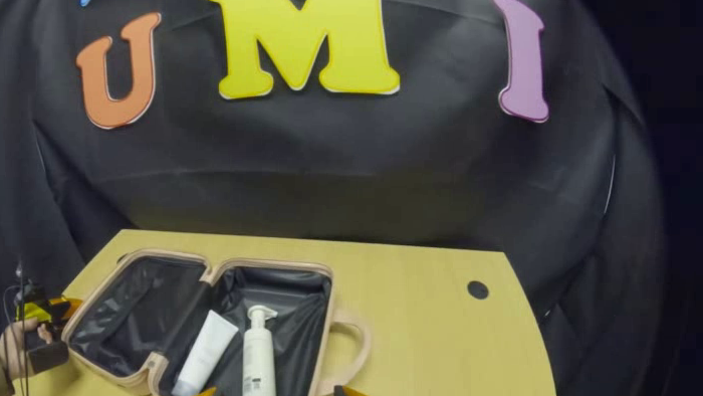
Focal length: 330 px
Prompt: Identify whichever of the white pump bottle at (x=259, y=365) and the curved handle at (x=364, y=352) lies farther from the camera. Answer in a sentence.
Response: It's the curved handle.

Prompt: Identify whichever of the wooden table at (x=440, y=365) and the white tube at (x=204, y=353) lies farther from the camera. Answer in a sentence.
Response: It's the wooden table.

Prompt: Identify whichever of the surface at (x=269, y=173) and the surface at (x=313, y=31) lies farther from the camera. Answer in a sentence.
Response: It's the surface at (x=269, y=173).

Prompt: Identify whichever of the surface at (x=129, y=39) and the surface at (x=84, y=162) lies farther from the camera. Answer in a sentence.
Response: It's the surface at (x=84, y=162).

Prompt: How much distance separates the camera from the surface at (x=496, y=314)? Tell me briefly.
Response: Maybe 0.581m.

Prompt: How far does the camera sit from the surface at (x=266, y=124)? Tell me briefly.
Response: 0.669m, roughly.

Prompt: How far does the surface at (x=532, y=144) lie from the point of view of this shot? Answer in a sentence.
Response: It's about 0.667m away.

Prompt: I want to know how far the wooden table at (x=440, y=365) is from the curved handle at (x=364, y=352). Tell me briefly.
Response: Straight line: 0.137m.

